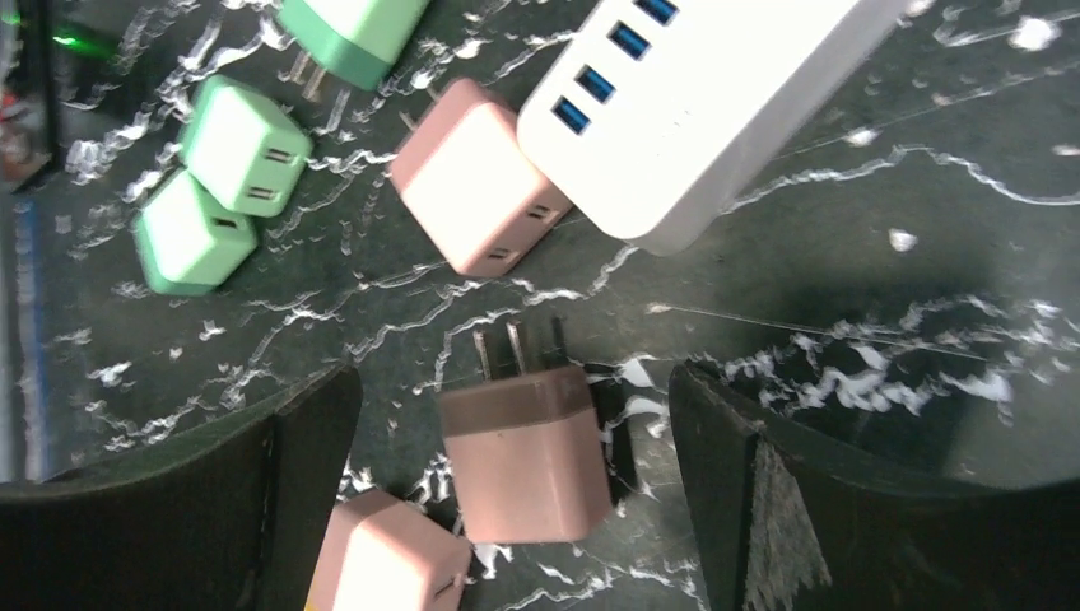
Q1. Viewed upside down, would the pink plug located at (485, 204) look higher in the photo than the long white power strip?
A1. yes

Q2. If the pink plug is struck on the side facing away from the long white power strip, which way does it get knocked from the camera's view, left or right?
A2. right

Q3. Turn the image a quarter turn anticlockwise: which of the pink plug or the long white power strip is then nearer the left-hand edge?
A3. the long white power strip

Q4. If x runs from the photo's left edge rightward, is the long white power strip's x minus the pink plug's x positive?
A4. yes

